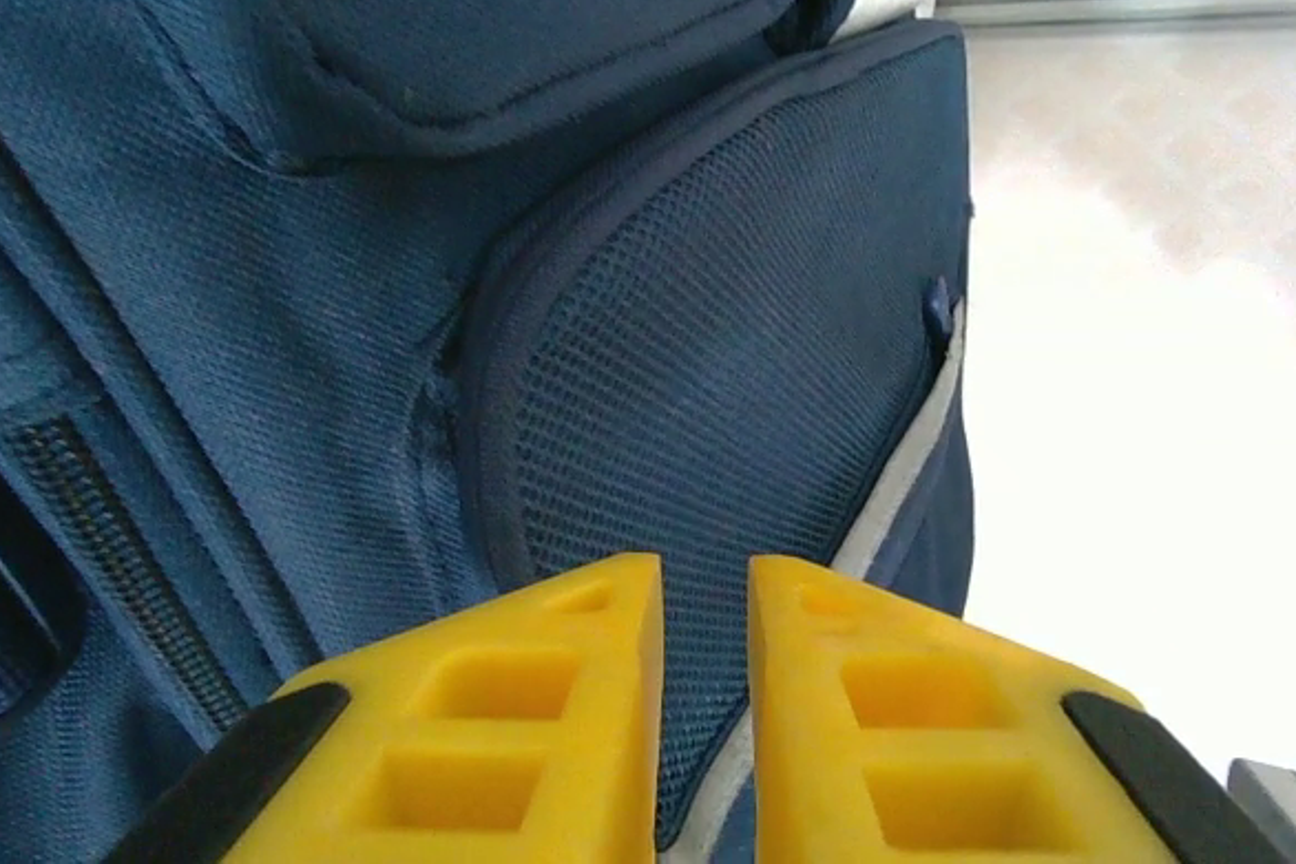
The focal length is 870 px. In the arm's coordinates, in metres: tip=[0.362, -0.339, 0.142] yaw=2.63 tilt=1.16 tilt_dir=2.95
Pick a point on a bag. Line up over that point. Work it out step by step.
Bag: pixel (565, 233)
Going straight down, the gripper lands at: (492, 544)
Gap right in the picture ~ 0.021 m
Gap up in the picture ~ 0.037 m
Picture right, in the arm's axes = (cos(yaw), sin(yaw)) = (cos(2.63), sin(2.63)) = (-0.872, 0.490)
Picture up, in the arm's axes = (-sin(yaw), cos(yaw)) = (-0.490, -0.872)
Move = gap right * picture right + gap up * picture up = 0.021 * (-0.872, 0.490) + 0.037 * (-0.490, -0.872) = (-0.036, -0.022) m
Target = tip + move = (0.362, -0.339) + (-0.036, -0.022) = (0.326, -0.361) m
Length of the move = sqrt((-0.036)**2 + (-0.022)**2) = 0.042 m
Already lined up (within 0.02 m)? 0.042 >= 0.02, so no
